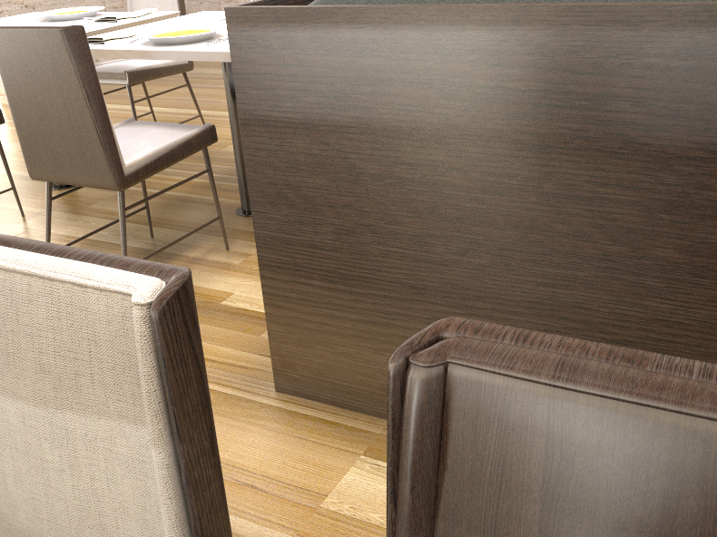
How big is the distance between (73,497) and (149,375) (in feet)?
0.62

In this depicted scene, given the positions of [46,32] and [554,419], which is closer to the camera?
[554,419]

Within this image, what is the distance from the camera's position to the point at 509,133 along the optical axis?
1.53 m

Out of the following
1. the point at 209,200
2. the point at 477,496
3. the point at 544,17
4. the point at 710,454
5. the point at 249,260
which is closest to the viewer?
the point at 710,454

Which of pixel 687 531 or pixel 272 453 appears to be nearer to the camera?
pixel 687 531

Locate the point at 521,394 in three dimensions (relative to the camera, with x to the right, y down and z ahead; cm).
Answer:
(10, 8, 49)

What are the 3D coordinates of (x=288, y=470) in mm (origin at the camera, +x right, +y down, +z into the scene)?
(-160, 460, 1837)

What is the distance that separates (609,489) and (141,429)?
1.26ft

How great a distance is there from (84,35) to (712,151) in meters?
1.76

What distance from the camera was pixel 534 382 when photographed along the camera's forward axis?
19.0 inches

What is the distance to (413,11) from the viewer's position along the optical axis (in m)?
1.53

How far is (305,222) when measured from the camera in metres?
1.86

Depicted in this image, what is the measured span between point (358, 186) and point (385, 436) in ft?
2.00

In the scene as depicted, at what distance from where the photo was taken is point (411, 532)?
544mm

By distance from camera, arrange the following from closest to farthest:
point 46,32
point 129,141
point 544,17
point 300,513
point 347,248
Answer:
point 544,17
point 300,513
point 347,248
point 46,32
point 129,141

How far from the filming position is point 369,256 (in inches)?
71.3

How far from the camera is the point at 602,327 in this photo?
5.26 feet

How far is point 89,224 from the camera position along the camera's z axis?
11.2ft

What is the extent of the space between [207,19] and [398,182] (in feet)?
6.77

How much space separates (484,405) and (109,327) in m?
0.32

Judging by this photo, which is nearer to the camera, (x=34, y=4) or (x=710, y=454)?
(x=710, y=454)

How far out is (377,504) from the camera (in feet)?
5.61

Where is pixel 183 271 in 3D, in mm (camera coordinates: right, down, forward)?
(-141, 3, 651)
